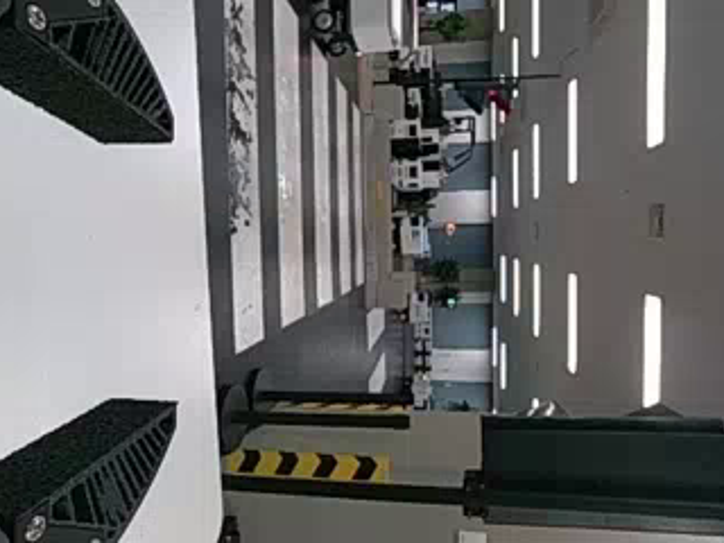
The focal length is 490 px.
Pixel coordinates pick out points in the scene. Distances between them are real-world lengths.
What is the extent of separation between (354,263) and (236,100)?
3.404 m

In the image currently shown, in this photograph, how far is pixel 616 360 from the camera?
15.436ft

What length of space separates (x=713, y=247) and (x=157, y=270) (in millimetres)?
3466

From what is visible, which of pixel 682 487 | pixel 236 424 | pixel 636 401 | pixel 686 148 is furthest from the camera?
pixel 636 401

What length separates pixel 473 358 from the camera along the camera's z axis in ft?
40.732

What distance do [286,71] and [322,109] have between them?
1024mm

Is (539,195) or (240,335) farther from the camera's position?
(539,195)

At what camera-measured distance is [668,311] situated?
3.612m

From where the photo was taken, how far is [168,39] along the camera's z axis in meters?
0.549

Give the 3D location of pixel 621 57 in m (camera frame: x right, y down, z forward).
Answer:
(2.419, -2.001, 4.579)

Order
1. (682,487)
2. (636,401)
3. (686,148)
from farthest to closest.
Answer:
(636,401)
(686,148)
(682,487)

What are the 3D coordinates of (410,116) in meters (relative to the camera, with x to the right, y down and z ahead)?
(0.883, -2.825, 8.946)

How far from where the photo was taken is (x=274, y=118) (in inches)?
123.59

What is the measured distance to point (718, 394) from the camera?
2975 millimetres

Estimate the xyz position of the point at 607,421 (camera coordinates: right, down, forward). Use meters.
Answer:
(0.758, 0.466, 1.522)

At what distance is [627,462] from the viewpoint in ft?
4.794

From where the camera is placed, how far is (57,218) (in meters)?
0.389

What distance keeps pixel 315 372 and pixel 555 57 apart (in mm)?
5741

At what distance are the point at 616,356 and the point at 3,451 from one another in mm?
5170

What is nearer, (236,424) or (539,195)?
(236,424)

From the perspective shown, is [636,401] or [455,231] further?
[455,231]

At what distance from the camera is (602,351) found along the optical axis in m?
5.104

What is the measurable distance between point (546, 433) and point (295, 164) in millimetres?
2642
